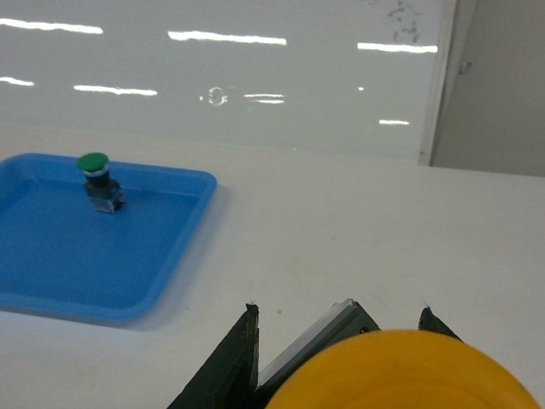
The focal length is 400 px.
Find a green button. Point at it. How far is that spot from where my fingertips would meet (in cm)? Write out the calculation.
Where the fingertips would meet: at (335, 328), depth ≈ 10.1 cm
Green button: at (92, 163), depth ≈ 50.0 cm
Forward = object depth − fingertip depth = 50.0 − 10.1 = 39.9 cm
Right of the fingertips ≈ -27.0 cm
Down from the fingertips ≈ -11.7 cm
Distance = √(forward² + right² + down²) = √(39.9² + (-27.0)² + (-11.7)²) = 49.6 cm
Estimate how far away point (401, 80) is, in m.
0.644
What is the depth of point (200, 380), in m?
0.074
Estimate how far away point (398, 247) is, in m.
0.519
